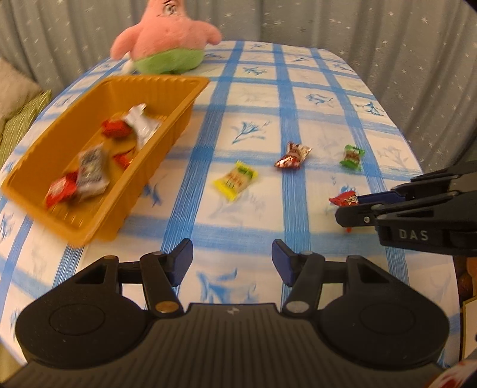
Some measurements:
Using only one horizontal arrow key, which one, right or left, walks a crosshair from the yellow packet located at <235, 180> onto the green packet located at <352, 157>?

right

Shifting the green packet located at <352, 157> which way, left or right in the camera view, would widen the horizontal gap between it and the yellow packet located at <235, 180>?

right

